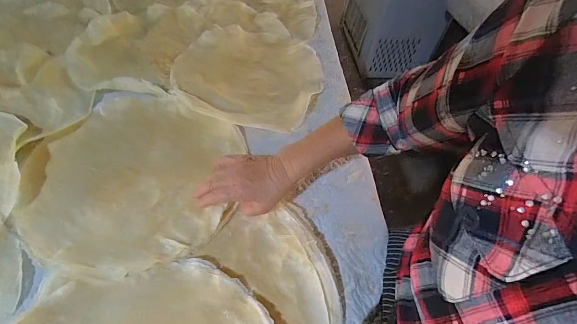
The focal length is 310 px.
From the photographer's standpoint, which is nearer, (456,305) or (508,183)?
(508,183)

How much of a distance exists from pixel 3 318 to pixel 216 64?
22.55 inches

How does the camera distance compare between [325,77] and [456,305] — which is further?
[325,77]

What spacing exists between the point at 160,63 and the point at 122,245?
0.422 meters

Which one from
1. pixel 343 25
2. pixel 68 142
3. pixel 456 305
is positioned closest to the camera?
pixel 456 305

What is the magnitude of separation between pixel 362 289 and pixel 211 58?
1.883ft

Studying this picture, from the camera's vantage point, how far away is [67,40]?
2.179 feet

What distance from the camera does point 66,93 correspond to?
0.581 metres

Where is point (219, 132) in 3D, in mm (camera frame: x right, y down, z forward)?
(-130, -55, 570)

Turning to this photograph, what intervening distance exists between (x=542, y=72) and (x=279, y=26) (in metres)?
0.709

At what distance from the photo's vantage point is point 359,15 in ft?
6.182

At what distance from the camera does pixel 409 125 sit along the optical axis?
0.329 metres

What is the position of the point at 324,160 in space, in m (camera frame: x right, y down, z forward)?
(0.049, -0.002, 0.429)

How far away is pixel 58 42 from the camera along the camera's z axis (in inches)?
25.57

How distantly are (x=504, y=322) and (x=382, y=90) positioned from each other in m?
0.283

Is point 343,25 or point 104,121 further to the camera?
point 343,25

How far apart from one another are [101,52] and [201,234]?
19.90 inches

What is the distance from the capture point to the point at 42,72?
1.974ft

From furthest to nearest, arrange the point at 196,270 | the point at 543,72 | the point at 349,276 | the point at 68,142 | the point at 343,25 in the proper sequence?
the point at 343,25 → the point at 68,142 → the point at 349,276 → the point at 196,270 → the point at 543,72

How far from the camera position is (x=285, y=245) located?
448 millimetres

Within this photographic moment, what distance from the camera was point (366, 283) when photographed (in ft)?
1.488

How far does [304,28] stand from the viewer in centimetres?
82.8

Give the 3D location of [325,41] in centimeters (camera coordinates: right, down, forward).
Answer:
(9.3, -31.5, 80.9)
